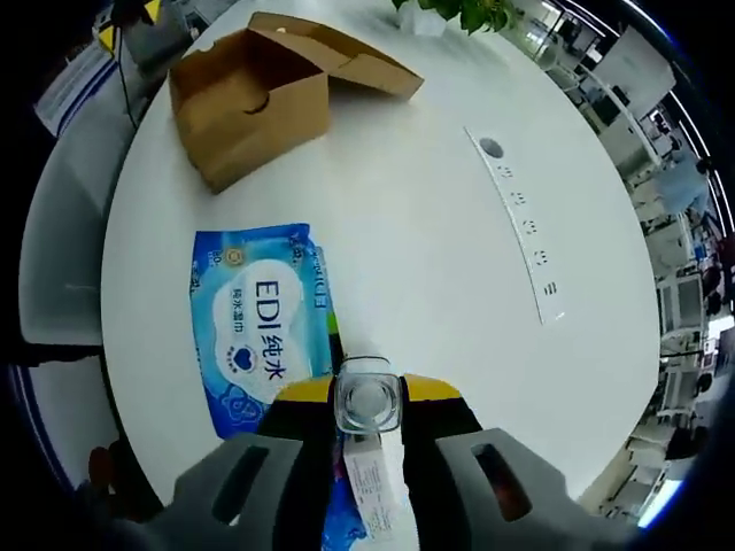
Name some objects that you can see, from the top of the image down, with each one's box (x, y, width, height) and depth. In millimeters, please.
1. white power strip: [465, 127, 99, 198]; 269 mm
2. blue wet wipes pack: [189, 224, 143, 215]; 168 mm

